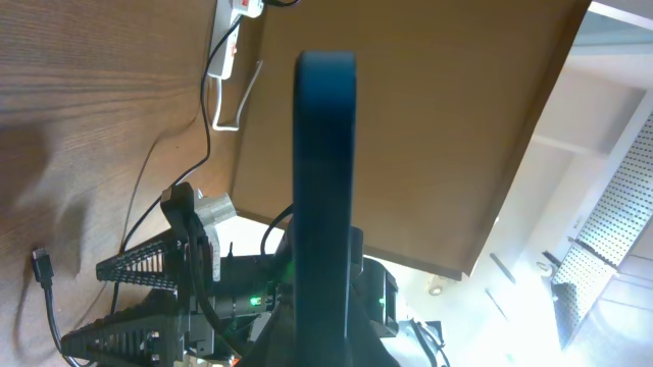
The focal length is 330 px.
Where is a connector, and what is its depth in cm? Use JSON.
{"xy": [42, 265], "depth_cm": 24.5}
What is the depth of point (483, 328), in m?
2.97
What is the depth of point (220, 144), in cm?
72.1
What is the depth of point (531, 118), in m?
0.90
